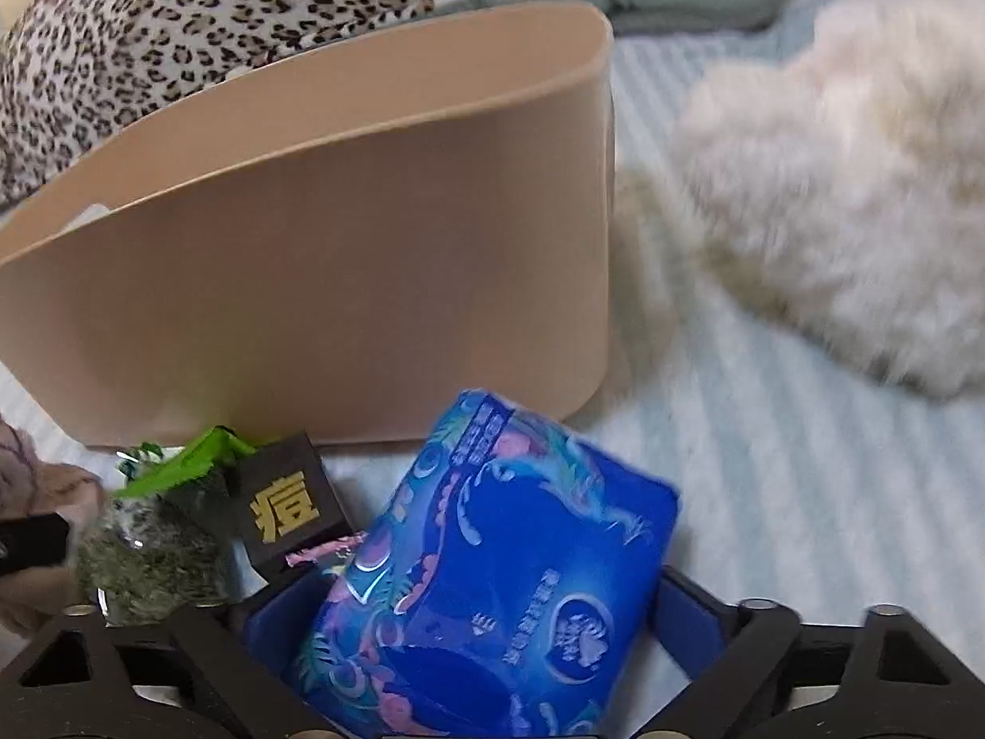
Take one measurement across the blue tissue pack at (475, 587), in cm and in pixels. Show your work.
True size: about 6.5 cm
Edge pixels: (366, 536), (623, 658)
Size in the image = sqrt((623 - 366)^2 + (658 - 536)^2) = 284 px
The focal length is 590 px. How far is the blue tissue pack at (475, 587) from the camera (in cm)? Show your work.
Depth = focal length * true size / size in the image = 590 * 6.5 / 284 = 13.5 cm
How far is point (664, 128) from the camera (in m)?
0.358
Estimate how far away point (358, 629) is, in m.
0.119
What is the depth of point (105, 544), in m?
0.162
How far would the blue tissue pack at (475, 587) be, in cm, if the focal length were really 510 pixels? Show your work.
Depth = focal length * true size / size in the image = 510 * 6.5 / 284 = 11.7 cm
